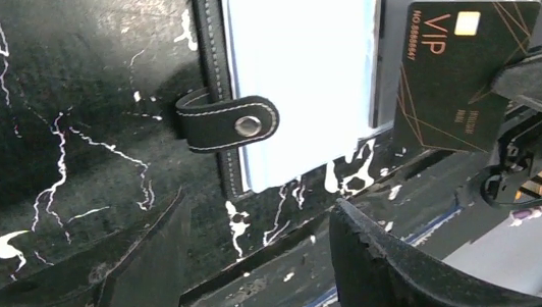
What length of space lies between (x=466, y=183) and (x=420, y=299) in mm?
338

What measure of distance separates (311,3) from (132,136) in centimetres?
9.2

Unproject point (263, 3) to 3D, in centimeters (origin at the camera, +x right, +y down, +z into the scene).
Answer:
(-0.3, -5.9, 17.3)

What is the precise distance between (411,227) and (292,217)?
0.136 metres

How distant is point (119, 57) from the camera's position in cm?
16.0

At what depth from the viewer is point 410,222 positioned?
344 mm

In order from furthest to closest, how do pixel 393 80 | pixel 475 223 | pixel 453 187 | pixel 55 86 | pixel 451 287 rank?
pixel 475 223 > pixel 453 187 > pixel 393 80 > pixel 55 86 > pixel 451 287

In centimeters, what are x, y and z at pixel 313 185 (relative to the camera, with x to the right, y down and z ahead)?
(2.4, 1.8, 25.4)

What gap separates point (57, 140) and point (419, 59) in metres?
0.163

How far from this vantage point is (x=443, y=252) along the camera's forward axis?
0.397 metres

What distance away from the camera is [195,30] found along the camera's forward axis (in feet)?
0.564

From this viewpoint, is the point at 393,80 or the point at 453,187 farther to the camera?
the point at 453,187

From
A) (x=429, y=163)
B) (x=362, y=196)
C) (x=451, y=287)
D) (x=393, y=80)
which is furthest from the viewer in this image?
(x=429, y=163)

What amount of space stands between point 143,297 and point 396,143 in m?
0.186

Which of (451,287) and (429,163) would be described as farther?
(429,163)

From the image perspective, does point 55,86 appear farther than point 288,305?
No

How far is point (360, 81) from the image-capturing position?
0.726ft

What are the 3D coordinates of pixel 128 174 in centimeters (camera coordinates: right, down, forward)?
(-5.9, 0.9, 18.2)

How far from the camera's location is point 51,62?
0.147 m

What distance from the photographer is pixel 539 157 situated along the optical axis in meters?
0.405

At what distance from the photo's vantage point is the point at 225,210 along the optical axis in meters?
0.223

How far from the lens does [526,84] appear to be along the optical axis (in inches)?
7.96

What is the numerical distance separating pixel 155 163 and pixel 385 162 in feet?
0.519
